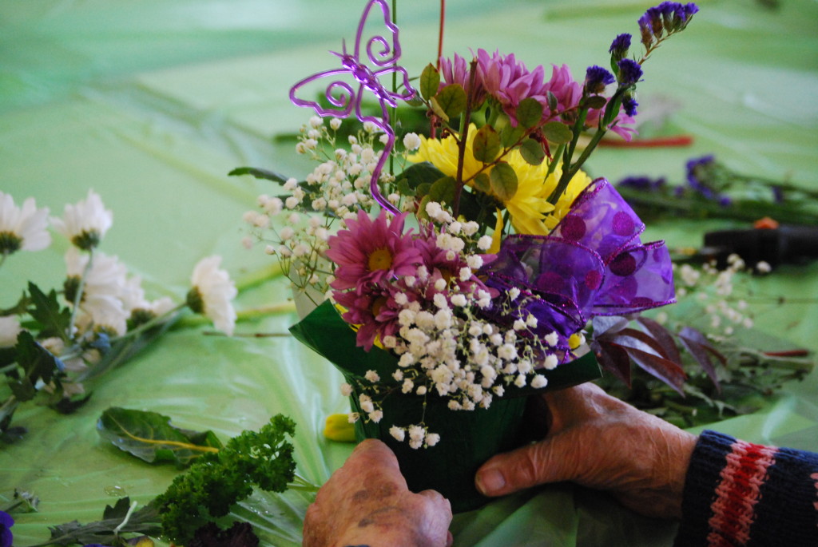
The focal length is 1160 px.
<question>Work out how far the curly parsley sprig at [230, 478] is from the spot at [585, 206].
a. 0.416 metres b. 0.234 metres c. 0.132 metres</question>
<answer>b</answer>
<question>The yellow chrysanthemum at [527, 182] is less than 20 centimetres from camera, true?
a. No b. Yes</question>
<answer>a</answer>
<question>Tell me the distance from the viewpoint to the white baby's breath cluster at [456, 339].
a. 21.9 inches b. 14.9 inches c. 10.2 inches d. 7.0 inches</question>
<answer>a</answer>
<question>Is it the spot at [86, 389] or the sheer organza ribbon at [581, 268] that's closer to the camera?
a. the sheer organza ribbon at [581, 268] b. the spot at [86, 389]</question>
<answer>a</answer>
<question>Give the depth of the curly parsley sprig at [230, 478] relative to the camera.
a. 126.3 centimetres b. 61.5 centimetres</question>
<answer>b</answer>
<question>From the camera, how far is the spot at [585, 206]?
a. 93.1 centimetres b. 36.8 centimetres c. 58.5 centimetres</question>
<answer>c</answer>
